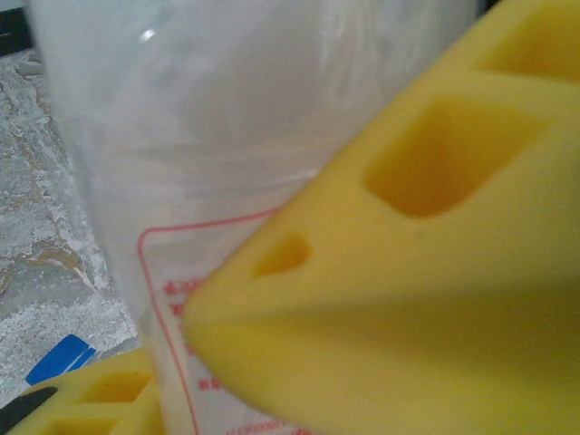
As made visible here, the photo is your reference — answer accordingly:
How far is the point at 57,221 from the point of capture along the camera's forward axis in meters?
0.249

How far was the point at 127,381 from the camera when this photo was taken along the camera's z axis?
0.231ft

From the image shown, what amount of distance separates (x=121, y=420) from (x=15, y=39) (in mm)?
335

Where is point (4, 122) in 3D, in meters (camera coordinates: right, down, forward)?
(-0.213, -0.070, 0.258)

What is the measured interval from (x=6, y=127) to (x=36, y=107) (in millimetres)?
28

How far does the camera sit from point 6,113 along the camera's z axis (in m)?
0.262

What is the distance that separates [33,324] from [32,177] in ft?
0.344

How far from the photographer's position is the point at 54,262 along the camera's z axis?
0.239 m

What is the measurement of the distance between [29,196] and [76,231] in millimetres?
39

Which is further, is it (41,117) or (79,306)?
(41,117)

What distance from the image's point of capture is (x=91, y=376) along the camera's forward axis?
0.067m

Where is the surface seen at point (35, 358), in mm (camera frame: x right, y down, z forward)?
(-157, 85, 213)

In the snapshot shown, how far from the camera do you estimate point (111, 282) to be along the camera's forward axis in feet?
0.823

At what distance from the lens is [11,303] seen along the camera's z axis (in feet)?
0.717

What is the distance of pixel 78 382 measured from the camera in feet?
0.215

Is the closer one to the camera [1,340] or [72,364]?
[72,364]

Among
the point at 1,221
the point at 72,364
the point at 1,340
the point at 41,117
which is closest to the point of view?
the point at 72,364
